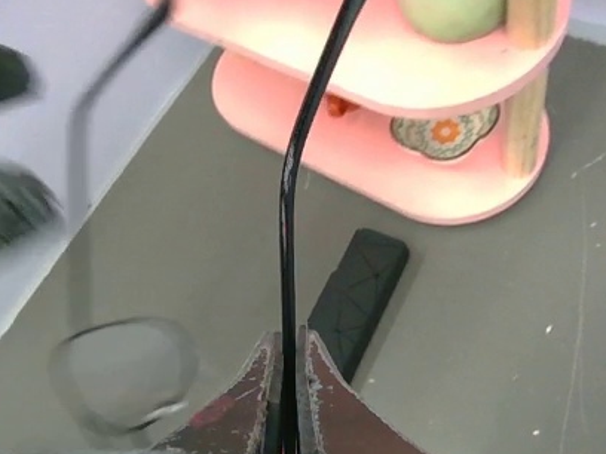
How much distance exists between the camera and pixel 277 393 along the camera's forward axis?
0.100 meters

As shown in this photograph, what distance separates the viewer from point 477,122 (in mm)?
532

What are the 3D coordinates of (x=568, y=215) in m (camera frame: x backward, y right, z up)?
(-0.537, 0.246, 0.010)

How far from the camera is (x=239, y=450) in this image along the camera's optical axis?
76 mm

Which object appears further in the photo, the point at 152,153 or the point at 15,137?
the point at 152,153

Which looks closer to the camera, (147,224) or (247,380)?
(247,380)

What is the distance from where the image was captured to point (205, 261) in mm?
633

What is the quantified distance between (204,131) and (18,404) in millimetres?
377

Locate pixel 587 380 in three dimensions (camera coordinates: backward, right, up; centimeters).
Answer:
(-47.0, 23.5, -12.7)

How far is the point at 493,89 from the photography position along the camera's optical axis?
391mm

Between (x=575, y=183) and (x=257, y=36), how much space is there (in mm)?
323

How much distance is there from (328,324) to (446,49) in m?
0.252

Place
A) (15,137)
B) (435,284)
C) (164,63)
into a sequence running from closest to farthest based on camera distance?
1. (435,284)
2. (15,137)
3. (164,63)

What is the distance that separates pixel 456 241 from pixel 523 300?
0.084 meters

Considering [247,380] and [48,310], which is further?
[48,310]

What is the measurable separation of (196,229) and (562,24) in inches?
16.39

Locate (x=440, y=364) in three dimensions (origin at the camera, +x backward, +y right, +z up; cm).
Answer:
(-51.1, 12.3, -12.3)

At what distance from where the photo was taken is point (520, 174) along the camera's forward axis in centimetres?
53.3

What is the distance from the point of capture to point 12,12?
23.98 inches

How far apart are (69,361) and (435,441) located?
399mm

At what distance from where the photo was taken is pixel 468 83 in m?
0.398

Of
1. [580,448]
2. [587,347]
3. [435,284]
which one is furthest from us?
[435,284]

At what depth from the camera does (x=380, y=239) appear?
54.8 cm
